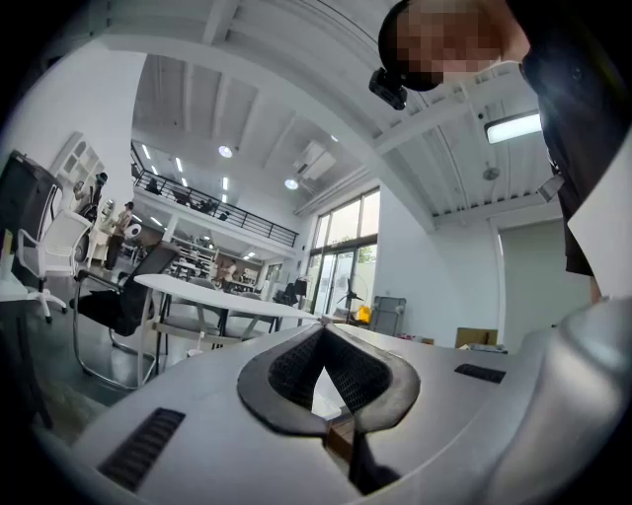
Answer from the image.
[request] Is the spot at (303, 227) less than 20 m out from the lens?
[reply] Yes.
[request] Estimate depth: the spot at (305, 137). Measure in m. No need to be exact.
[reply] Approx. 4.23 m.
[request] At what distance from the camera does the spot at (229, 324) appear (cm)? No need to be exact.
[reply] Approx. 122 cm.
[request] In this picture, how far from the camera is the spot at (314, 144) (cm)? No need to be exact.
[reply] Approx. 396 cm.
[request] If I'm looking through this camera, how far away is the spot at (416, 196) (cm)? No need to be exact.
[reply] Approx. 183 cm.
